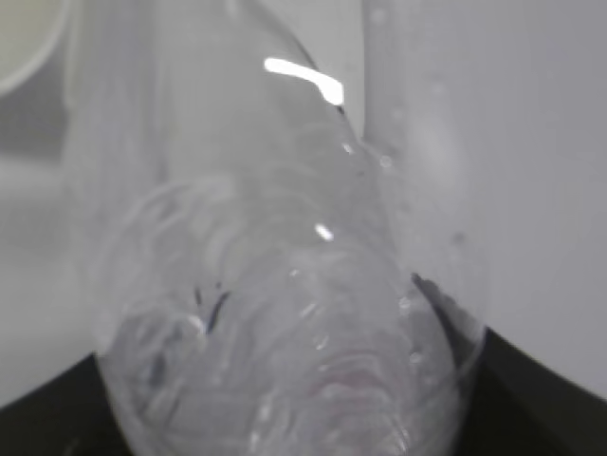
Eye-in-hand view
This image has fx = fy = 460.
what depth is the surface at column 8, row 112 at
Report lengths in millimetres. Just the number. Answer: 198
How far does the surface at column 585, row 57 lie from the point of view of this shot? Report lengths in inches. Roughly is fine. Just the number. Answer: 12
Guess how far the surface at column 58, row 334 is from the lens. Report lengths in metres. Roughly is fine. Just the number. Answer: 0.21
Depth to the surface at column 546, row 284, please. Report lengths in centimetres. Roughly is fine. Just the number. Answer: 32
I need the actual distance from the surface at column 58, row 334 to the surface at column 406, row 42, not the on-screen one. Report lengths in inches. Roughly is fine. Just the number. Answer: 13
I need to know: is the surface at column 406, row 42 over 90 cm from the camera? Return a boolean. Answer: false
